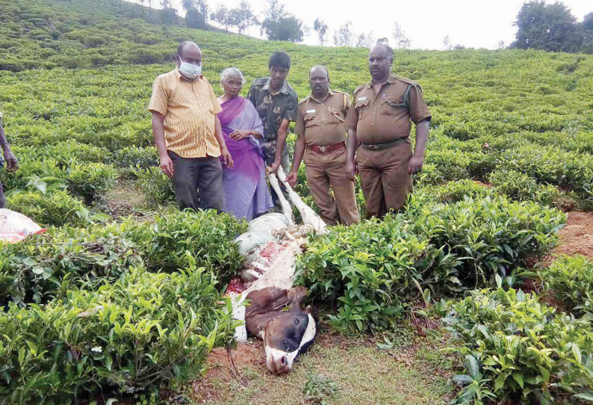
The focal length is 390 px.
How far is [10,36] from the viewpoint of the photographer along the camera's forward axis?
22.8 meters

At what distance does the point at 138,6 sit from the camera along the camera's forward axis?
45.2m

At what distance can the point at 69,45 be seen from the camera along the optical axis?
22.5m

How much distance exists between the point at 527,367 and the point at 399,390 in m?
0.64

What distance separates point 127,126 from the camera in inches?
320

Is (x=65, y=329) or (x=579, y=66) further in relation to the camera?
(x=579, y=66)

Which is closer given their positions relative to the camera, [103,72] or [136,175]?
[136,175]

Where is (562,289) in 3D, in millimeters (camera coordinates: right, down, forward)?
(1706, 558, 2521)

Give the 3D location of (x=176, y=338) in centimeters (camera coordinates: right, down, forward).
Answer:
(-57, 64, 186)

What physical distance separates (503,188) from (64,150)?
6390mm

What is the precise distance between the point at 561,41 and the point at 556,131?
28.3 m

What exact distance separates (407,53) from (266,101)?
70.7 ft

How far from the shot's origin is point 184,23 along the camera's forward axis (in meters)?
46.3

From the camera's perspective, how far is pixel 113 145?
7.50 metres

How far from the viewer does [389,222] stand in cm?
324

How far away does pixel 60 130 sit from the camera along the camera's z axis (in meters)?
7.73

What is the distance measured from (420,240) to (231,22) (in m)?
67.6

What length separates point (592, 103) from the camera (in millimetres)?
11281

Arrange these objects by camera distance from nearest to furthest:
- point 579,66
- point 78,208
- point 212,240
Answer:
point 212,240
point 78,208
point 579,66

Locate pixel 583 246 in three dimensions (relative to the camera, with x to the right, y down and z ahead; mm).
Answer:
(2316, 358, 3174)

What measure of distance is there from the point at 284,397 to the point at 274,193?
337 cm

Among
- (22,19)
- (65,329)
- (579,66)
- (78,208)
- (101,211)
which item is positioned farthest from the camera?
(22,19)

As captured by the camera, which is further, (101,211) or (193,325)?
(101,211)
